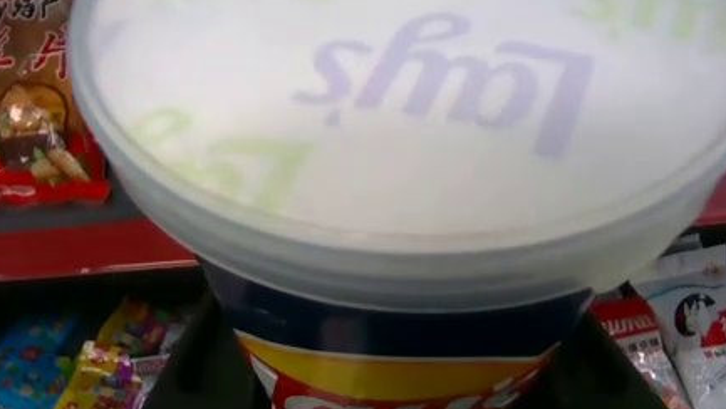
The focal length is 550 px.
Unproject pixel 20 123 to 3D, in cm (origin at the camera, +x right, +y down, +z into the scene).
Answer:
(-28.0, -6.6, 43.5)

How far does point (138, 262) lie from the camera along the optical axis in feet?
1.339

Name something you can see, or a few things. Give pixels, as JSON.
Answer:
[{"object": "white plastic lid", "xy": [425, 106]}, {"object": "held can", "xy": [389, 399]}]

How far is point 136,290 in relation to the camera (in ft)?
2.799

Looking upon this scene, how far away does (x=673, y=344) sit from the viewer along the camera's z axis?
708 mm

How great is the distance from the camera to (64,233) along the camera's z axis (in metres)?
0.412

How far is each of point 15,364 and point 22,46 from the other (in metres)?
0.569

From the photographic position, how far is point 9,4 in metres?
0.484

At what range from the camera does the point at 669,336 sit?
28.06 inches

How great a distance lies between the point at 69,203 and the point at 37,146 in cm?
5.3

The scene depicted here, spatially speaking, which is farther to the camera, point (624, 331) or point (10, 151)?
point (624, 331)

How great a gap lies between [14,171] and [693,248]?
846 mm

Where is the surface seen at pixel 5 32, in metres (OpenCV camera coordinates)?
(-0.312, -0.150, 0.470)

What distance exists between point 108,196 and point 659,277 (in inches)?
28.03

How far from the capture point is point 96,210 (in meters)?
0.419

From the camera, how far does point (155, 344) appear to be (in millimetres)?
809
